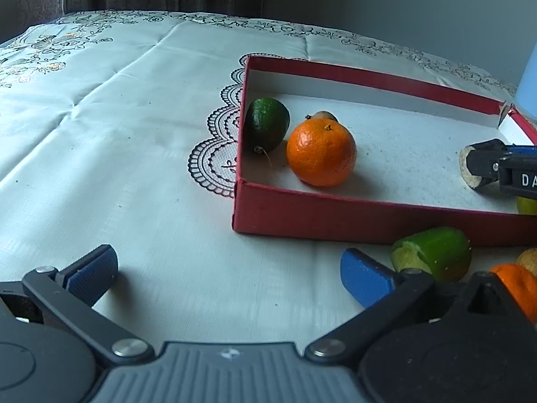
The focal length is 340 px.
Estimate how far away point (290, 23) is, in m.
0.57
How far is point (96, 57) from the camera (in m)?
0.37
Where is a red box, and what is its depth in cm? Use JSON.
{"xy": [375, 216], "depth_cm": 15.3}
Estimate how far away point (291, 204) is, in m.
0.15
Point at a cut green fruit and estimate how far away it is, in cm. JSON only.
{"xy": [434, 253], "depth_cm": 13.1}
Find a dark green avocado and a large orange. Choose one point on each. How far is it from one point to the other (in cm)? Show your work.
Dark green avocado: pixel (265, 123), depth: about 21.5 cm
Large orange: pixel (320, 152), depth: about 18.6 cm
Gap across the image: about 3.4 cm
Depth gap = 21.5 - 18.6 = 2.9 cm
Total distance = sqrt(gap across the image^2 + depth gap^2) = sqrt(3.4^2 + 2.9^2) = 4.5 cm
